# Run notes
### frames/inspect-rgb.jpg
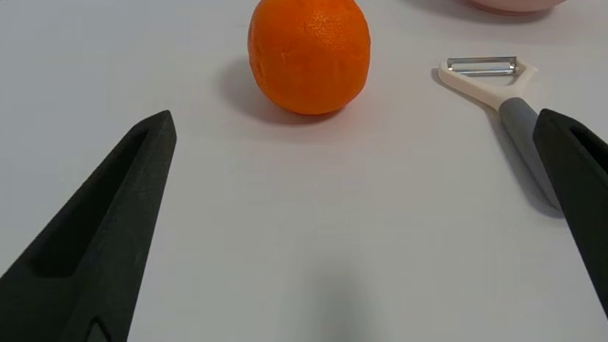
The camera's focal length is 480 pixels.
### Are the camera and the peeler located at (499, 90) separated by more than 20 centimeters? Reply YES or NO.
YES

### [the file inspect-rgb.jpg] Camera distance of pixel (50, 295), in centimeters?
7.2 centimeters

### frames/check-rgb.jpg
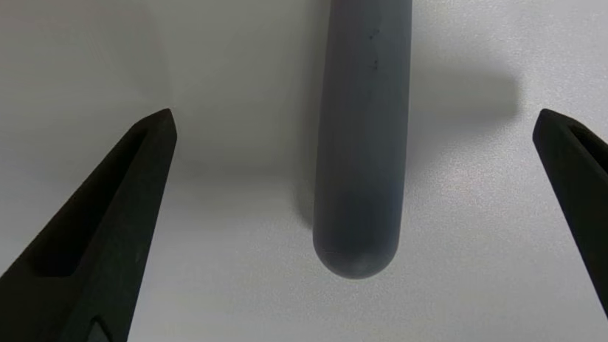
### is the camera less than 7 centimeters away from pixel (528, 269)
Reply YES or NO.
NO

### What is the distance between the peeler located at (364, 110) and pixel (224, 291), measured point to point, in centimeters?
7.7 centimeters

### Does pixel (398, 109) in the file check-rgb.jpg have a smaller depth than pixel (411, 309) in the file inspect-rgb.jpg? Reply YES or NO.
YES

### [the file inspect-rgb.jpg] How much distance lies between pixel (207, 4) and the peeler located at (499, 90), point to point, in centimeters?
25.6 centimeters

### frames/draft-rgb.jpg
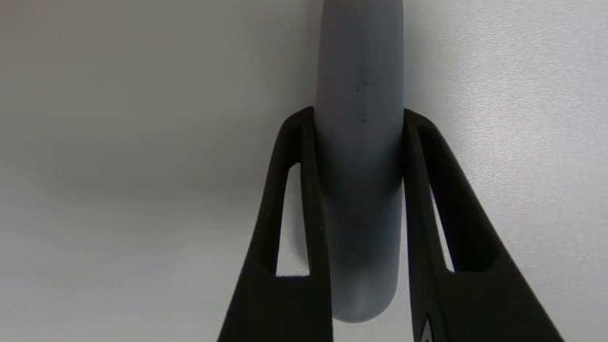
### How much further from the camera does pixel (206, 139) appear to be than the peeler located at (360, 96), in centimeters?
2.7 centimeters

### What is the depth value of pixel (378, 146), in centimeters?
10.5 centimeters

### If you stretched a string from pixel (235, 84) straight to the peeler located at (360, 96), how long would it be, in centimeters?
3.7 centimeters

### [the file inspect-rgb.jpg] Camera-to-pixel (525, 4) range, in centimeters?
37.1 centimeters

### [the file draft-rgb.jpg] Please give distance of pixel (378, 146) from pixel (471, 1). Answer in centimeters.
4.5 centimeters

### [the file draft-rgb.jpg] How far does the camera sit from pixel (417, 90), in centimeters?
12.3 centimeters

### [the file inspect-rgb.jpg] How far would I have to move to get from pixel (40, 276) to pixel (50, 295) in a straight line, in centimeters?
0.7 centimeters

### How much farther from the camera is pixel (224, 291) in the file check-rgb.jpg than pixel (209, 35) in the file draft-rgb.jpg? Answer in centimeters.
3.6 centimeters

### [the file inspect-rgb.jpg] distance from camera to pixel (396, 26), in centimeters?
38.7 centimeters

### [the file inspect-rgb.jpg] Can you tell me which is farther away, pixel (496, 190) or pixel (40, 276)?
Pixel (496, 190)

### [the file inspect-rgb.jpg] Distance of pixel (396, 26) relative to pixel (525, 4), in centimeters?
10.5 centimeters

